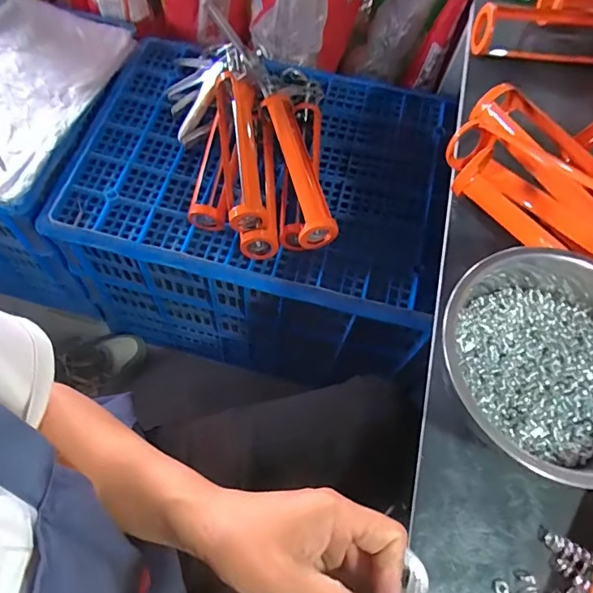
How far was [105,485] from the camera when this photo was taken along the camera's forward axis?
28.6 cm

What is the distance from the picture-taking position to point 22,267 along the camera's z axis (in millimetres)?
909

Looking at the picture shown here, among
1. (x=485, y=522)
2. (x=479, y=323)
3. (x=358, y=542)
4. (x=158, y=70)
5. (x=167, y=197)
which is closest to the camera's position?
(x=358, y=542)

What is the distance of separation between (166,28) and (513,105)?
28.43 inches

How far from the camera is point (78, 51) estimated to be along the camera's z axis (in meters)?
0.924

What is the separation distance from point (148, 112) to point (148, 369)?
0.496m

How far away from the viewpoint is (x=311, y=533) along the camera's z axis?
0.788 feet

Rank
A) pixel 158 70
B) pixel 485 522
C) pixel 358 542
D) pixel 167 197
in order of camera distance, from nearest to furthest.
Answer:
pixel 358 542 < pixel 485 522 < pixel 167 197 < pixel 158 70

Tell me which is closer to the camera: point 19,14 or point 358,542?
point 358,542

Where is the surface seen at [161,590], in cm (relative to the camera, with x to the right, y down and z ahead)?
(-11.1, 24.1, 36.0)

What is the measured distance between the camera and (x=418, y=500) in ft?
1.219

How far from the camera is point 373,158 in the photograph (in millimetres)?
795

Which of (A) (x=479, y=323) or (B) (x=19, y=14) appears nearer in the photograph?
(A) (x=479, y=323)

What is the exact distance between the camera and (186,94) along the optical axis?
78.8cm

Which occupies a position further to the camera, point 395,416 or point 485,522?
point 395,416

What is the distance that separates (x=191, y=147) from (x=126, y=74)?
0.651 feet

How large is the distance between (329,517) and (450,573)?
0.172 m

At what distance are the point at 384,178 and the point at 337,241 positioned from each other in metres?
0.151

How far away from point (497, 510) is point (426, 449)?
0.233 ft

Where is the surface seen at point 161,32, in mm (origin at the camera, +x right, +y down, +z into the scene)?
(-277, -534, 953)

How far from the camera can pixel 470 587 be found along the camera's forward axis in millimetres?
346

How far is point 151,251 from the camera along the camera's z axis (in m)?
0.673

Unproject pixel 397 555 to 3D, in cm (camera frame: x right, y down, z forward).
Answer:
(5.4, 13.9, 24.4)
